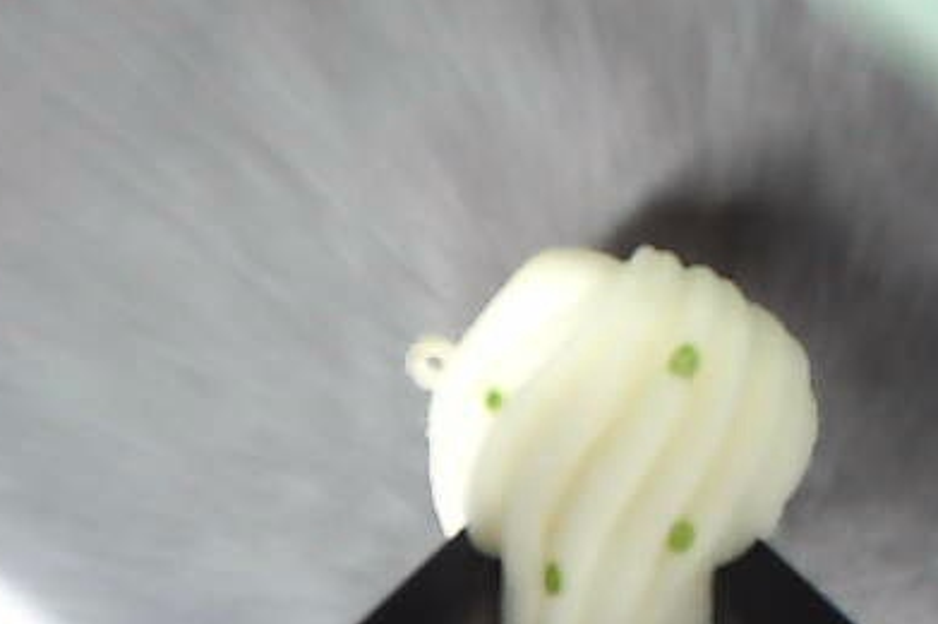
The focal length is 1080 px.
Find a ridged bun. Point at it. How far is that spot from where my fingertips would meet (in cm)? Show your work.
Where the fingertips would meet: at (606, 539), depth ≈ 12.3 cm
Ridged bun: at (624, 526), depth ≈ 10.2 cm
Forward = object depth - fingertip depth = 10.2 - 12.3 = -2.1 cm
Right of the fingertips ≈ 0.2 cm
Down from the fingertips ≈ -0.6 cm
Total distance = sqrt(forward^2 + right^2 + down^2) = sqrt((-2.1)^2 + 0.2^2 + (-0.6)^2) = 2.2 cm
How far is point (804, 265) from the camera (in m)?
0.144
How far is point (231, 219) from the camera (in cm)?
15.2
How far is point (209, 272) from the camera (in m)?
0.154
